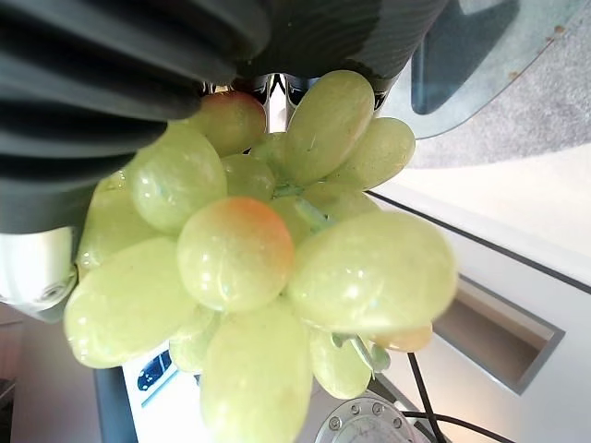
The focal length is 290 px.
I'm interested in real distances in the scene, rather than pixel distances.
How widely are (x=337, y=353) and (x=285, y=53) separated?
3.33 inches

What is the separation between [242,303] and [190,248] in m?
0.02

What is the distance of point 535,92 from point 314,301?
109.5 cm

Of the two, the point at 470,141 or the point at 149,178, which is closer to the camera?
the point at 149,178

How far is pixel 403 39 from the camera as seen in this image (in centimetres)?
7.4

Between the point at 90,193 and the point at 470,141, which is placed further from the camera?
the point at 470,141

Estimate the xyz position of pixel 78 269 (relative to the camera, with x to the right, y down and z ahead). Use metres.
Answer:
(-0.055, 0.009, 0.080)

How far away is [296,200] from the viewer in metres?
0.09

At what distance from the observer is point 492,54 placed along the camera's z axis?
19.23 inches

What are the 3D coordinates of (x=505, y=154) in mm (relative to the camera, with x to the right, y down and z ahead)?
(763, -277, 1006)

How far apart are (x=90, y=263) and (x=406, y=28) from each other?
0.10 metres

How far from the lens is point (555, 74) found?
0.74 m

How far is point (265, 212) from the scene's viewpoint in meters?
0.07

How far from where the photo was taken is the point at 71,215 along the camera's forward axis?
67mm

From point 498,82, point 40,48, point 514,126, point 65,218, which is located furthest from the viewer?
point 514,126

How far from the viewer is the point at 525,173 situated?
3.287ft

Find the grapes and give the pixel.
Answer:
(269, 268)

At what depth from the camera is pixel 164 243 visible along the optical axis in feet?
0.26
